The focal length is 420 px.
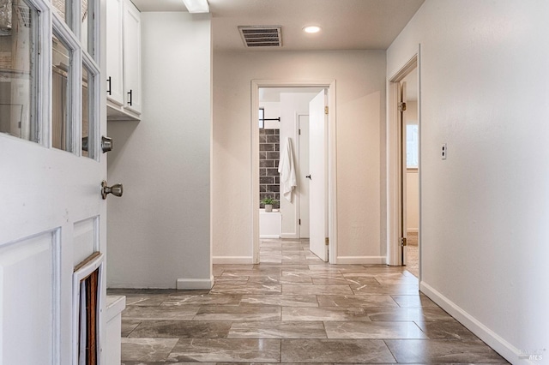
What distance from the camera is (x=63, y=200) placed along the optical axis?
31.1 inches

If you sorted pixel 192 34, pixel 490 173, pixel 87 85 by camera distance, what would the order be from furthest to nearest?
1. pixel 192 34
2. pixel 490 173
3. pixel 87 85

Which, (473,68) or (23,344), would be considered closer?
(23,344)

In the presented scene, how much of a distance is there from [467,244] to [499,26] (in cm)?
120

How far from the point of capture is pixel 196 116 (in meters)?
3.41

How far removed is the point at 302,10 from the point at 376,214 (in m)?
2.18

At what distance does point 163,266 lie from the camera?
11.3 ft

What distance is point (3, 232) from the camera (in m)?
0.55

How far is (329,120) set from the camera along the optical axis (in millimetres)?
4453

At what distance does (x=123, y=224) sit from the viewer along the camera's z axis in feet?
11.3

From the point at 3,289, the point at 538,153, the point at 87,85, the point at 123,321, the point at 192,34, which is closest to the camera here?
the point at 3,289

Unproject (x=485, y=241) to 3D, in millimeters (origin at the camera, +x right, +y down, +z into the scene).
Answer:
(1123, 313, 2242)

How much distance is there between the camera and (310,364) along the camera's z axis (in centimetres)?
194

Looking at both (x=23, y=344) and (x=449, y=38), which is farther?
(x=449, y=38)

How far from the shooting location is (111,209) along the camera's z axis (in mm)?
3420

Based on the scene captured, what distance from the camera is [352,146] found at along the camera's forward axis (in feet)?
14.5

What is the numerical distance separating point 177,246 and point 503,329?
2.36 m

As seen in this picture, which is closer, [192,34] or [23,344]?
[23,344]

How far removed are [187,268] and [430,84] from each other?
7.80ft

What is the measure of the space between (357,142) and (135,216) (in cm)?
235

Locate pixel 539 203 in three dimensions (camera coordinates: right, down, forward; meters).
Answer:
(1.10, 0.09, 1.75)

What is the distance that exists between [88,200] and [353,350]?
162 cm

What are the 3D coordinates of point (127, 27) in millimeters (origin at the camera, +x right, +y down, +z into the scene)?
(-1080, -1137, 3086)
